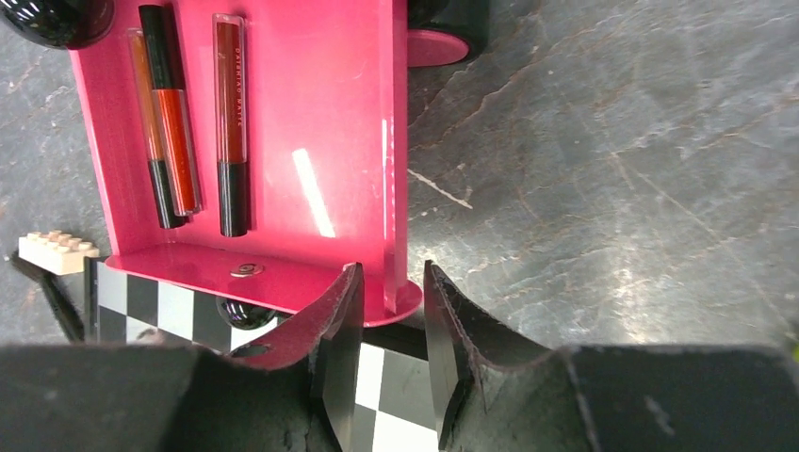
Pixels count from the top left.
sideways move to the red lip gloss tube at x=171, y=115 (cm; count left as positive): 11
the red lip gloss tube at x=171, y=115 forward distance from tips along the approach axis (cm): 9
